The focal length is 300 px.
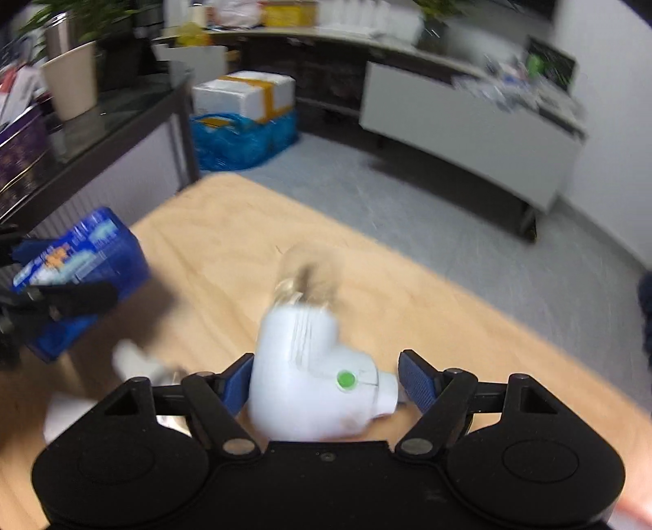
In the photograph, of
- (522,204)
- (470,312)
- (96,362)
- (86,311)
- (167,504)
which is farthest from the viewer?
(522,204)

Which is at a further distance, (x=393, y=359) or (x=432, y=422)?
(x=393, y=359)

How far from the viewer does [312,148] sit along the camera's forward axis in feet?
3.438

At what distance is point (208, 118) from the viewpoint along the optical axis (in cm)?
81.7

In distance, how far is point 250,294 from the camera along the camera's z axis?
19.3 cm

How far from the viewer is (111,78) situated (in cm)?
30.7

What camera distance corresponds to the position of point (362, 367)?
11.5 cm

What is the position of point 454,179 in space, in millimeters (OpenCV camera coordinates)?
(470, -397, 1018)

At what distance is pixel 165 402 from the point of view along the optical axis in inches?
3.19

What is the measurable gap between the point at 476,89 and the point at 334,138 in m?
0.629

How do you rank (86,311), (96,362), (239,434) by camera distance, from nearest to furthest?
(239,434), (86,311), (96,362)

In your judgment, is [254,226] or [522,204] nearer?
[254,226]

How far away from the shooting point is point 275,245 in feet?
0.726

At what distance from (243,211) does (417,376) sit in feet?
0.641

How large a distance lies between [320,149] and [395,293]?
39.00 inches

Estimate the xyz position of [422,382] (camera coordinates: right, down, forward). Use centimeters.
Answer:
(3.4, 3.5, 10.3)

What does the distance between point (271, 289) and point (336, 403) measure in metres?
0.108

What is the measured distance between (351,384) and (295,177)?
0.909m

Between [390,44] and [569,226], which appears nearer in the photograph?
[390,44]

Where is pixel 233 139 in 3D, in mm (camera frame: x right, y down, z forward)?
(-291, -451, 825)

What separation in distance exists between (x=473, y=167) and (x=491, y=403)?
2.674 ft

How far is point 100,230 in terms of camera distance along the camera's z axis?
0.419 feet

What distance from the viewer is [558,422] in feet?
0.174
